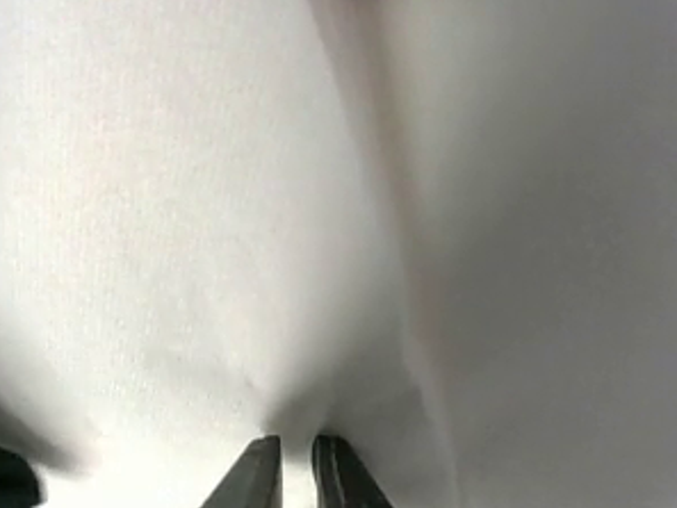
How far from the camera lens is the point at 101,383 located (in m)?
0.152

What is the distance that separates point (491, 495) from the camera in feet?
0.428

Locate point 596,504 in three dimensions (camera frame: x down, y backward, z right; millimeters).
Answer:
(35, -120, 35)

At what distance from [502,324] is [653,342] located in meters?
0.018

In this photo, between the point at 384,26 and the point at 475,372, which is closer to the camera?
the point at 384,26

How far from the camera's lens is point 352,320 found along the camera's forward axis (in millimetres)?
120

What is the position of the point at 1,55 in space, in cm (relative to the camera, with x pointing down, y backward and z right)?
(-2.6, -12.1, -4.5)

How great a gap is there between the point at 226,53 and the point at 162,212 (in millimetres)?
28

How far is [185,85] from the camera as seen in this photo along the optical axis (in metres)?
0.109

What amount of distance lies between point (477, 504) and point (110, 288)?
6.6cm

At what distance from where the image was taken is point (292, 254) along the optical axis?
0.385ft

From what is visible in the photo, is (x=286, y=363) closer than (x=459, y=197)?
No

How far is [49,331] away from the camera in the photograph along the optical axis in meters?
0.148

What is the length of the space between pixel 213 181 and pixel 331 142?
0.019 metres

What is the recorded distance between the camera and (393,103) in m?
0.100

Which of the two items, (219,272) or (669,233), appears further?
(219,272)

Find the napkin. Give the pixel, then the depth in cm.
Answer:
[167,140], 11.5 cm

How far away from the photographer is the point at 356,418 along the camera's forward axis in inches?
5.17
